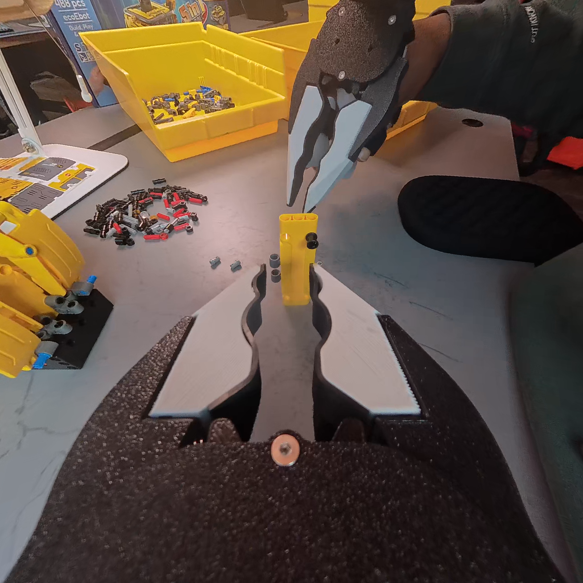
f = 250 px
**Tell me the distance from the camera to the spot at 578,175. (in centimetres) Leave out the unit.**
171.0

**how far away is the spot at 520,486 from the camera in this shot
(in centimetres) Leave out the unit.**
14.2

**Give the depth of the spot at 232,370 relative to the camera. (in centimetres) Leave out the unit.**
7.4

